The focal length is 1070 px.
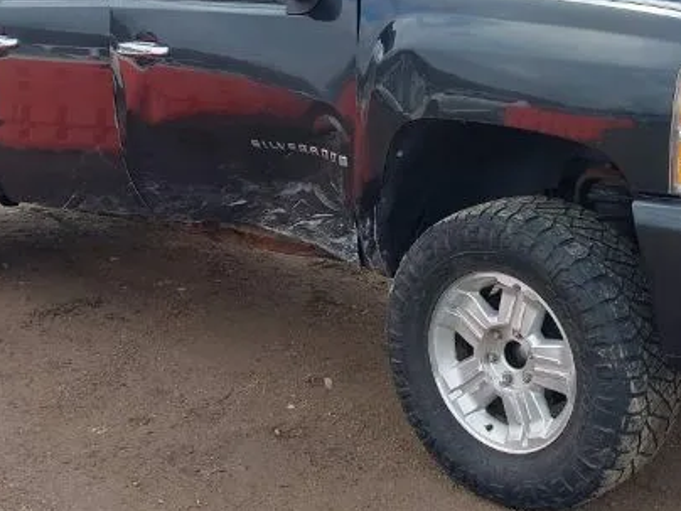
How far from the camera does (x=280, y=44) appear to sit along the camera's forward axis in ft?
11.5

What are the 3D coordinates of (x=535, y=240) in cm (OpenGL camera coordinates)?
(52, 4, -286)

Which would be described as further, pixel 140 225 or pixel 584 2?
pixel 140 225

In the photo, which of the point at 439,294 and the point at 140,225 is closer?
the point at 439,294

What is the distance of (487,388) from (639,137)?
0.91m

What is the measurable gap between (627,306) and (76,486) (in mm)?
1788

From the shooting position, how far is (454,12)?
9.95 ft

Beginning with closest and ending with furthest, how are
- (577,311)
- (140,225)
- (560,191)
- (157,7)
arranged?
(577,311), (560,191), (157,7), (140,225)

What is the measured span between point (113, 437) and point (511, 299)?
154 centimetres

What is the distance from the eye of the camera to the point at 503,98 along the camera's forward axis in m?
2.89

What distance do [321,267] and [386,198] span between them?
227cm

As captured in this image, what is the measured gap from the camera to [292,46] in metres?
3.46

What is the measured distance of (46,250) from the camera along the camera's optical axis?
6.12 meters

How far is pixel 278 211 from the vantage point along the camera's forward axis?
3761 mm

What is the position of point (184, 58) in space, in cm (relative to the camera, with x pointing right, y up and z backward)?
(-54, 69, -381)

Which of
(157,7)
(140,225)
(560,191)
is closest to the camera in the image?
(560,191)

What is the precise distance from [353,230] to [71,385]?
1382 mm

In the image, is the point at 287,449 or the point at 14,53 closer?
the point at 287,449

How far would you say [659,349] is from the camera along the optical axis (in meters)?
2.78

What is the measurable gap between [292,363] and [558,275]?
1739mm

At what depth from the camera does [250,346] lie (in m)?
4.52

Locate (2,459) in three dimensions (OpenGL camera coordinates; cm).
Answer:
(-109, -66, -363)

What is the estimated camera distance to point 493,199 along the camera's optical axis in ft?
11.2
